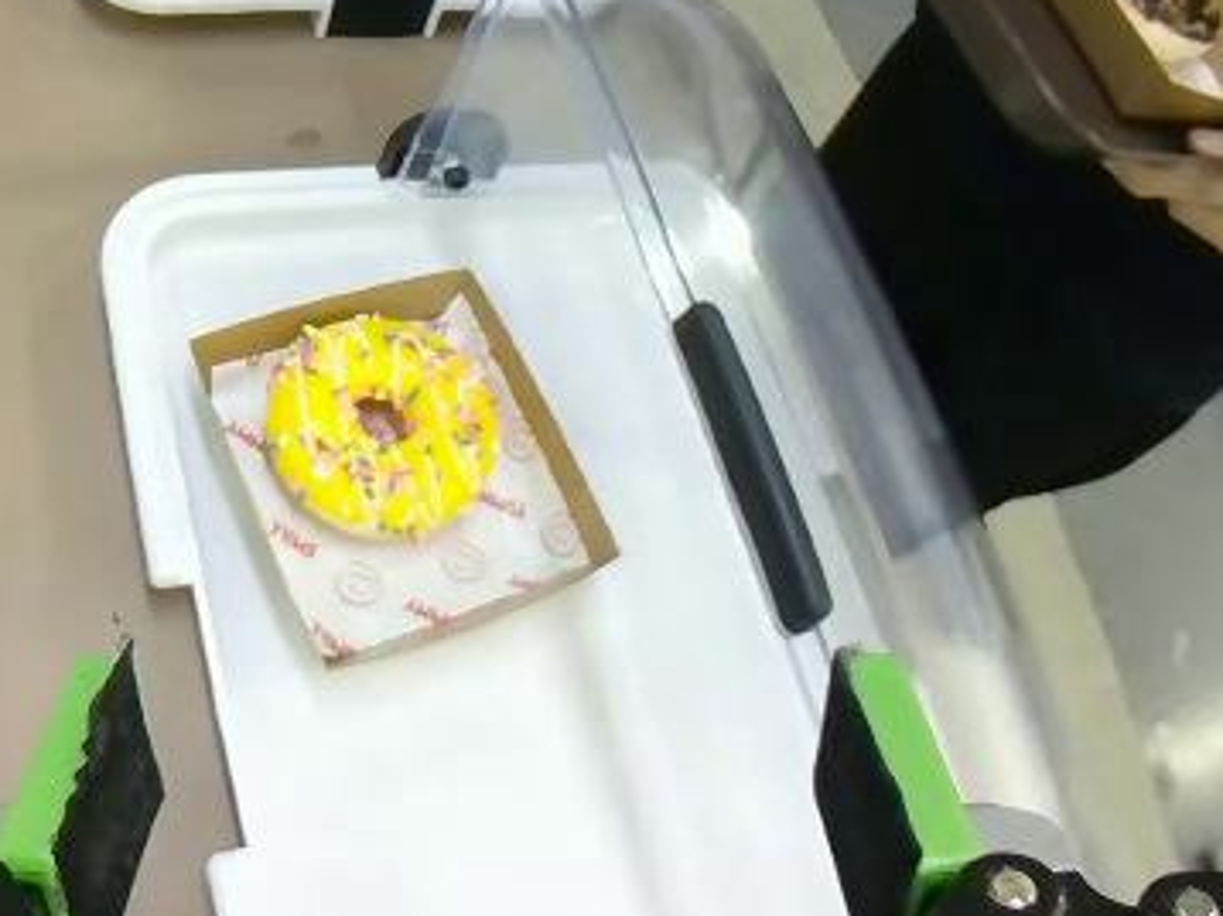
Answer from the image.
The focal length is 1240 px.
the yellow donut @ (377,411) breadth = 9cm
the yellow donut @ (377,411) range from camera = 49cm
